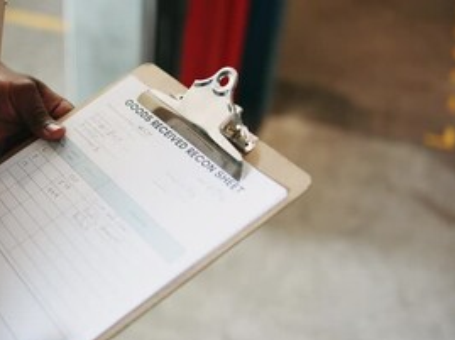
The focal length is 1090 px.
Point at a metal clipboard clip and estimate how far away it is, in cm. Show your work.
Position in the image: (207, 119)
Edge pixels: (148, 90), (249, 151)
Size in pixels = sqrt((249 - 148)^2 + (151 - 90)^2) = 118 px
Real size ≈ 9.4 cm
Depth = focal length * real size / size in pixels = 1090 * 9.4 / 118 = 86.8 cm
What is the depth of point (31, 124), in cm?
91.0
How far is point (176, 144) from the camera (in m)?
0.871
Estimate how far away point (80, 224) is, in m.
0.834
